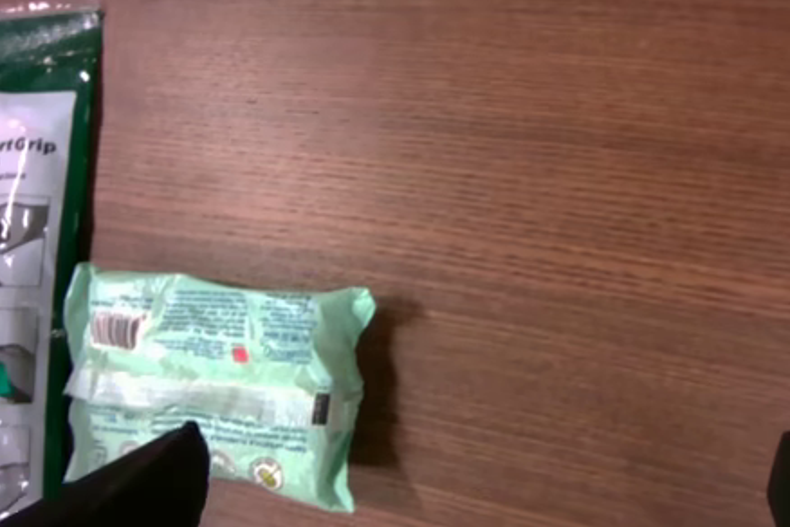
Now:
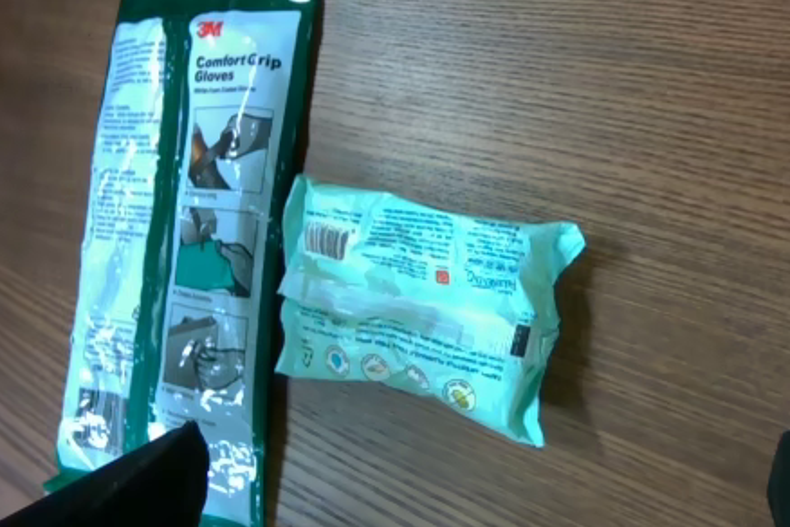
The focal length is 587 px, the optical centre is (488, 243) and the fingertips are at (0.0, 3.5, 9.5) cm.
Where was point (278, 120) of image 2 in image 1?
[56, 206]
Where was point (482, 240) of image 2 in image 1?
[275, 314]
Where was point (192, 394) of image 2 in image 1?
out of view
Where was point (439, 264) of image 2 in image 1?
[235, 342]
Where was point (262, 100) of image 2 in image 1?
[35, 186]
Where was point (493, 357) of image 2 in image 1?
[295, 429]
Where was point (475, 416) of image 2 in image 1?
[284, 492]
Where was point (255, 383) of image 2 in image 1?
[44, 498]
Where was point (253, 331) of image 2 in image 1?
[38, 439]
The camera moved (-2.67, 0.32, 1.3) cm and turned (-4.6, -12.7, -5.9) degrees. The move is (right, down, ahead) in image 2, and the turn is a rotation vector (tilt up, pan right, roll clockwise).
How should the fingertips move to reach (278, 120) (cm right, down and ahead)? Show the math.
In image 1: (56, 206)
Lens distortion: too large to triangulate
Depth ~ 26.5 cm
Right of the camera = (x - centre x) * depth / focal length = (278 - 488) * 26.5 / 587 = -9.5 cm
Down from the camera = (y - centre y) * depth / focal length = (120 - 243) * 26.5 / 587 = -5.6 cm
Offset = (right, down, depth) - fingertips = (-9.5, -5.6, 26.5) - (0.0, 3.5, 9.5) = (-9.5, -9.1, 17.0) cm
Between the fingers? no
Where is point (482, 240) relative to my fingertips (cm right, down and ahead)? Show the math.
In image 1: (275, 314)
Lens distortion: small
Without the rotation = (275, 314) rotated by (4.6, 12.7, 5.9) degrees = (411, 249)
Shift in x = 411 - 482 = -71 px
Pixels from centre = 411 - 488 = -77 px
Depth = (focal length * move right - pixels from centre * move ahead) / shift = (587 * (-2.67) - (-77) * 1.3) / (-71) = (-1567.29 - (-100.1)) / (-71) = -1467.19 / (-71) = 20.7 cm
Right of the camera = (x - centre x) * depth / focal length = (482 - 488) * 20.7 / 587 = -0.2 cm
Down from the camera = (y - centre y) * depth / focal length = (240 - 243) * 20.7 / 587 = -0.1 cm
Offset = (right, down, depth) - fingertips = (-0.2, -0.1, 20.7) - (0.0, 3.5, 9.5) = (-0.2, -3.6, 11.2) cm
Between the fingers? no
